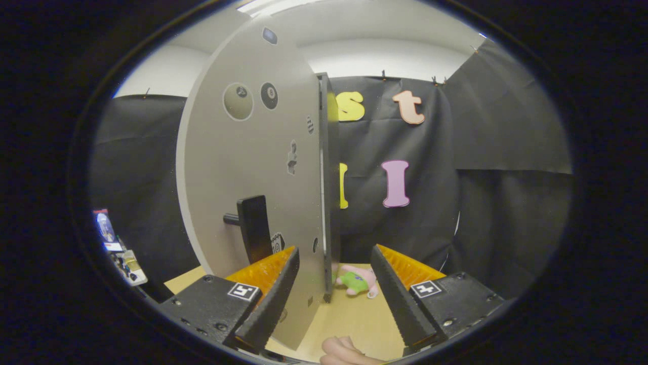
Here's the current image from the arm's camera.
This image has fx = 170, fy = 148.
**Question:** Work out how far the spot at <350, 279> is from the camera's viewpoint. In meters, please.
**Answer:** 0.578 m

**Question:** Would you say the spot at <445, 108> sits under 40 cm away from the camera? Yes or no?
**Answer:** no

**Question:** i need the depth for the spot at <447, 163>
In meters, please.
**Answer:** 0.820 m

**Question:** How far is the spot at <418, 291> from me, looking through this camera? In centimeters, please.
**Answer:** 6.8 cm

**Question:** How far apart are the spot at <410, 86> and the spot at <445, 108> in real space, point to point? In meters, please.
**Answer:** 0.291 m

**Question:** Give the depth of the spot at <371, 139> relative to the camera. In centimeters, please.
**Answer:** 95.0 cm

